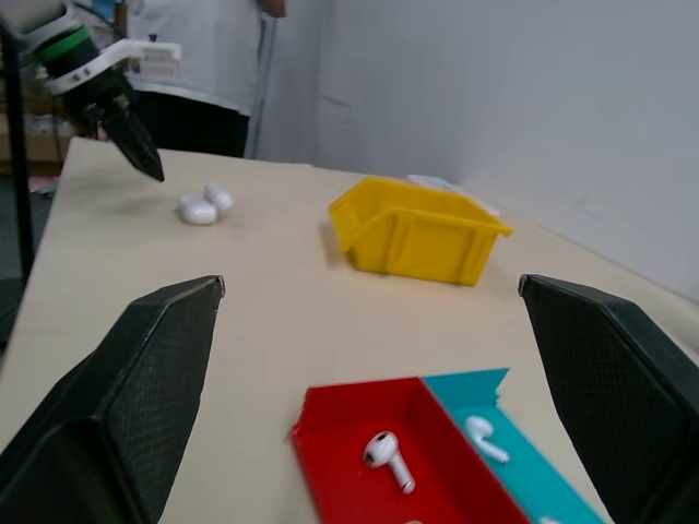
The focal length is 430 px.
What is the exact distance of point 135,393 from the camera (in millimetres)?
61

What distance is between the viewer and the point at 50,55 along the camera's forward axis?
36.7 cm

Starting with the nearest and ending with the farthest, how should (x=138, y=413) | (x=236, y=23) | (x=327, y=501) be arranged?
(x=138, y=413), (x=327, y=501), (x=236, y=23)

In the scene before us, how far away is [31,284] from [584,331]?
1.134ft

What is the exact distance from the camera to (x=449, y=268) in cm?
46.4

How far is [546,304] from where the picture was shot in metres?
0.090

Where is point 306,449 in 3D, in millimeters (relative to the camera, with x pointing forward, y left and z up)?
(227, 20, -99)

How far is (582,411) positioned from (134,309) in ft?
0.261

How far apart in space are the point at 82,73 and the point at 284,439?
1.186 ft

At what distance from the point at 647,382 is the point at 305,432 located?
0.200 metres

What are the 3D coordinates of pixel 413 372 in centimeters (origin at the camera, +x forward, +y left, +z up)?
(31.4, -4.9, -8.0)

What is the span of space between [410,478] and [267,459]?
0.242 feet

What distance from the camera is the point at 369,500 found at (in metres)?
0.209

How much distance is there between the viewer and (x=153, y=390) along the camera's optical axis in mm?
65

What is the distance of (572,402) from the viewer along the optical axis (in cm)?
7.8

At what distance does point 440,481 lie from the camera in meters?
0.225

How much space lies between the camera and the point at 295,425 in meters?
0.233

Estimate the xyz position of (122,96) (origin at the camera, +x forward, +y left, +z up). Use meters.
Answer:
(0.401, 0.209, 0.155)

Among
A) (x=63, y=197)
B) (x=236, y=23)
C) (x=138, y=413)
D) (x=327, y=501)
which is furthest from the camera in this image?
(x=236, y=23)

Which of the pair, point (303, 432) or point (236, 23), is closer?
point (303, 432)

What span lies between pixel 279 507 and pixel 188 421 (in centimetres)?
14.5

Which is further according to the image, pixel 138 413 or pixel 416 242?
pixel 416 242

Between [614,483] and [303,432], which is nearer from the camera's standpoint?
[614,483]
